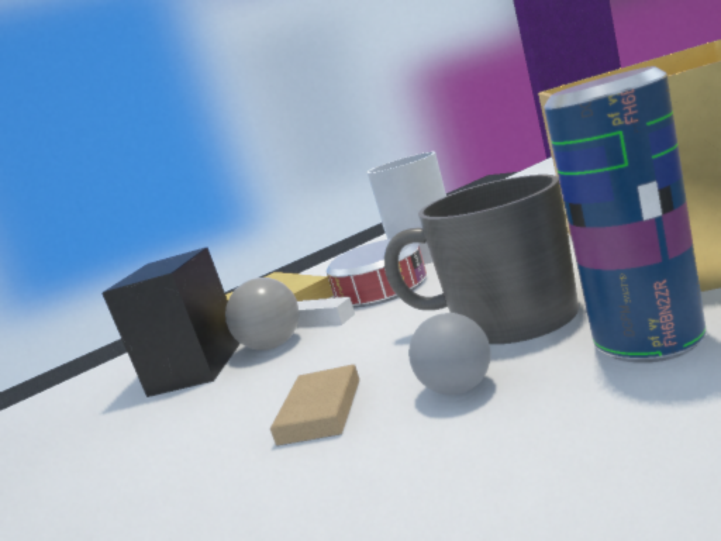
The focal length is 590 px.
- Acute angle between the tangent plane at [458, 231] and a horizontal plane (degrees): 89 degrees
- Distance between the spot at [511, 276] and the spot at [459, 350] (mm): 68 mm
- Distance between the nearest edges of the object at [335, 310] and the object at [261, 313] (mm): 8 mm
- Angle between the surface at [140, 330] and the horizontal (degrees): 90 degrees
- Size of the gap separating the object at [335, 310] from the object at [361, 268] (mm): 10 mm
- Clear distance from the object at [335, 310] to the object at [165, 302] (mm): 33 mm
